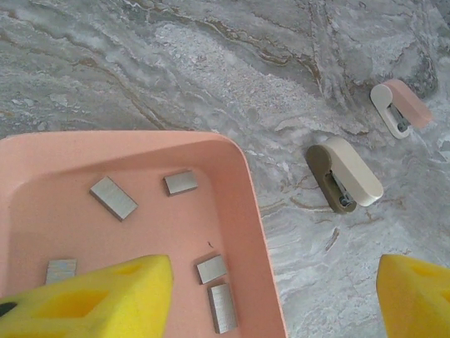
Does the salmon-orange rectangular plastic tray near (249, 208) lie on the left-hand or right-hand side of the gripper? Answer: The salmon-orange rectangular plastic tray near (249, 208)? left.
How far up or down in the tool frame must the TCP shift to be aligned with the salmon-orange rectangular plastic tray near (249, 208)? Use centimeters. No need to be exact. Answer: Move 4 centimeters down.
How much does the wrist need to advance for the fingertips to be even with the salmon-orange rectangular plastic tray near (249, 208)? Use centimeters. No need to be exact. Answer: About 9 centimeters along the axis.
